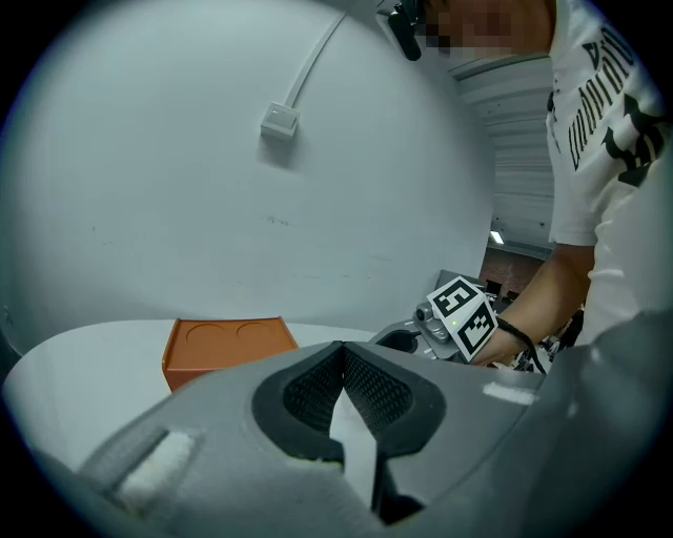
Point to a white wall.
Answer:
[158, 209]

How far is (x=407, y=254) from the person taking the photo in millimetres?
704

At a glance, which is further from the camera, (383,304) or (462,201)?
(462,201)

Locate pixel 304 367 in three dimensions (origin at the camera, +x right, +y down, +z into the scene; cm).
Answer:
(-1.7, 5.1, 7.2)

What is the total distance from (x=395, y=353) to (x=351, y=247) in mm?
481

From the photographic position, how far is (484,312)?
0.143 metres

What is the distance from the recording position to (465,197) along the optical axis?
0.882 m

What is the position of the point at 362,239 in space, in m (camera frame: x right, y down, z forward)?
(0.086, -0.101, 0.564)

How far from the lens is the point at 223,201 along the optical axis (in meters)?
0.343

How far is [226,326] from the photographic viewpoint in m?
0.300

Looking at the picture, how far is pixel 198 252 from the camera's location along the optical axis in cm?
34.2

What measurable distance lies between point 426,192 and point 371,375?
0.837 m

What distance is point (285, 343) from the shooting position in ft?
1.021

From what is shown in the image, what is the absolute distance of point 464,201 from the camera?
2.892 feet

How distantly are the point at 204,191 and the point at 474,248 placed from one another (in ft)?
5.783

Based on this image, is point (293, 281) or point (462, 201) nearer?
point (293, 281)

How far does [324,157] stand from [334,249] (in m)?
0.297

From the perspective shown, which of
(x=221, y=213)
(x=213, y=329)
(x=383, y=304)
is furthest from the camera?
(x=383, y=304)
